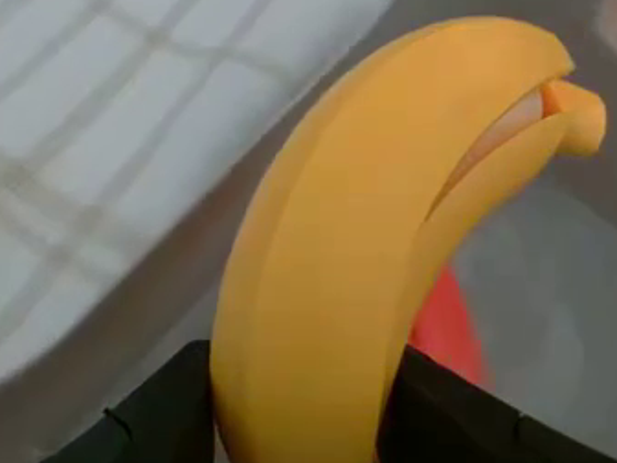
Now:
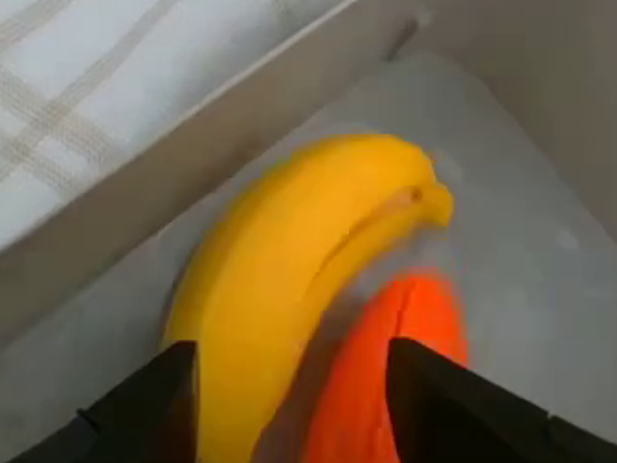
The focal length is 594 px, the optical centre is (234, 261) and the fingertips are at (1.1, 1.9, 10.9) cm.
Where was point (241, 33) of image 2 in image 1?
[254, 115]
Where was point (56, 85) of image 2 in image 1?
[90, 192]
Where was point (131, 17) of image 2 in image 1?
[153, 120]
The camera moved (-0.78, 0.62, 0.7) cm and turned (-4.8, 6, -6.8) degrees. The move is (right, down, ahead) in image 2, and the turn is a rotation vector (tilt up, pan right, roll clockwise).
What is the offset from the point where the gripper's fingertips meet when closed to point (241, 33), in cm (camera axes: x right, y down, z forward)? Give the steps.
Same point in image 1: (254, 115)
Lens distortion: small
Corrected for the turn = (254, 115) rotated by (4.8, -6, 6.8) degrees = (212, 61)
Parallax in x = 212 - 241 = -29 px
Pixels from centre = 212 - 234 = -22 px
Depth = (focal length * move right - pixels from centre * move ahead) / parallax = (594 * (-0.78) - (-22) * 0.7) / (-29) = (-463.32 - (-15.4)) / (-29) = -447.92 / (-29) = 15.4 cm
Right of the camera = (x - centre x) * depth / focal length = (241 - 234) * 15.4 / 594 = 0.2 cm
Down from the camera = (y - centre y) * depth / focal length = (33 - 261) * 15.4 / 594 = -5.9 cm
Offset = (right, down, depth) - fingertips = (0.2, -5.9, 15.4) - (1.1, 1.9, 10.9) = (-0.9, -7.8, 4.5) cm
Between the fingers? no
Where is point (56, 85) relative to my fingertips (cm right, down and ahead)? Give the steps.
Same point in image 1: (90, 192)
Lens distortion: small
Corrected for the turn = (90, 192) rotated by (4.8, -6, 6.8) degrees = (32, 117)
Parallax in y = 117 - 85 = 32 px
Pixels from centre = 117 - 261 = -144 px
Depth = (focal length * move down - pixels from centre * move ahead) / parallax = (594 * 0.62 - (-144) * 0.7) / 32 = (368.28 - (-100.8)) / 32 = 469.08 / 32 = 14.7 cm
Right of the camera = (x - centre x) * depth / focal length = (56 - 234) * 14.7 / 594 = -4.4 cm
Down from the camera = (y - centre y) * depth / focal length = (85 - 261) * 14.7 / 594 = -4.4 cm
Offset = (right, down, depth) - fingertips = (-4.4, -4.4, 14.7) - (1.1, 1.9, 10.9) = (-5.5, -6.3, 3.8) cm
Between the fingers? no
